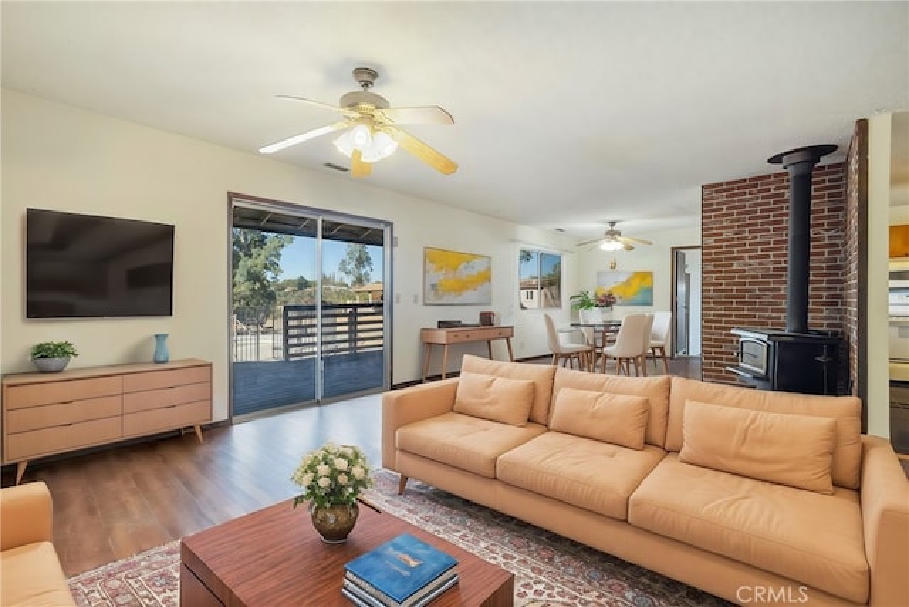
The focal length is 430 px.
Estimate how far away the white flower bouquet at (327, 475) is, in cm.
146.9
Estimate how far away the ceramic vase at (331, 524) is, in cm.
146.7
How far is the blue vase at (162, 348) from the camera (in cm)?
349.4
